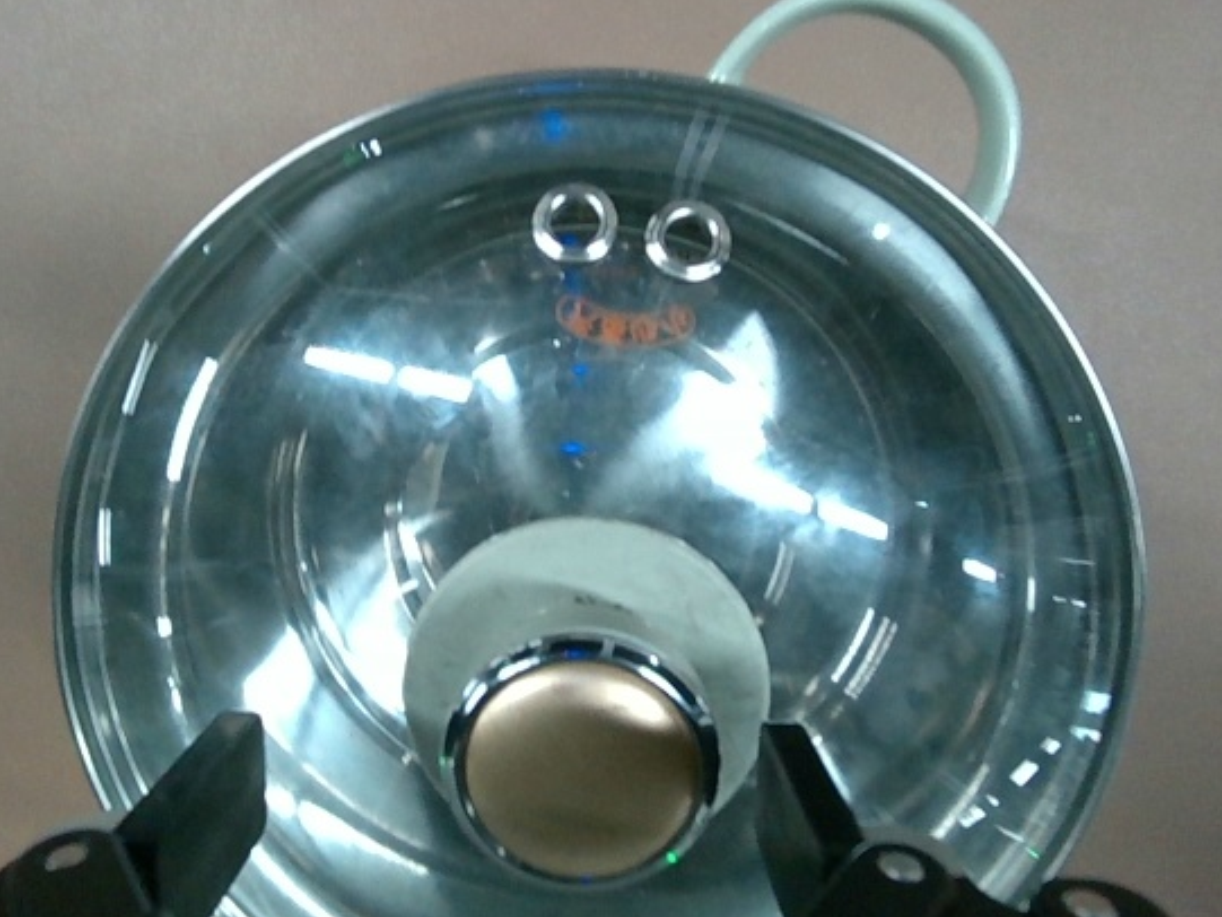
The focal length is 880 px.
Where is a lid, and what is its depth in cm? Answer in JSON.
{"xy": [662, 306], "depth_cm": 19.1}
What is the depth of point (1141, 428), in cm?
31.6
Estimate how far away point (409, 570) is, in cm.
20.5
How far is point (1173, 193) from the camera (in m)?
0.302
